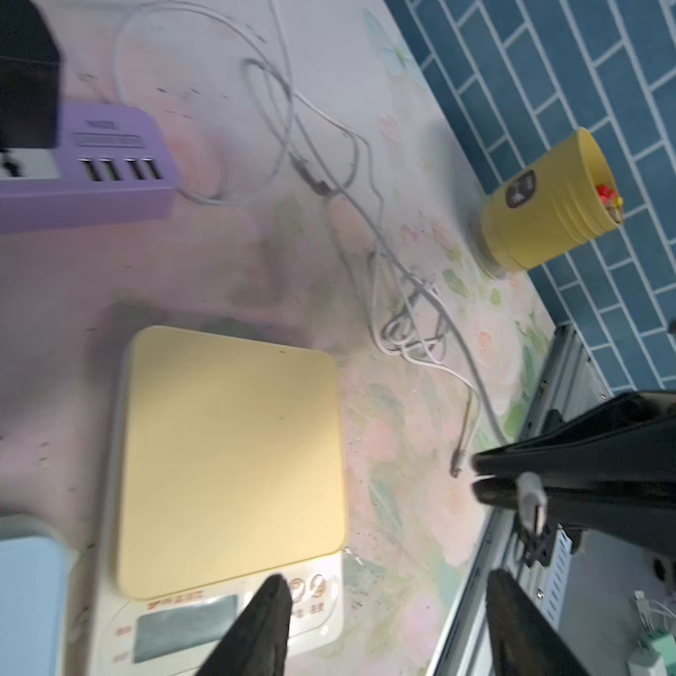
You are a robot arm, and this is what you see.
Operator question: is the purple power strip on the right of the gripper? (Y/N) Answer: N
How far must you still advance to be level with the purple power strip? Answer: roughly 166 millimeters
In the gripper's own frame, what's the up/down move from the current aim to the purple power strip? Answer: up 79 millimeters
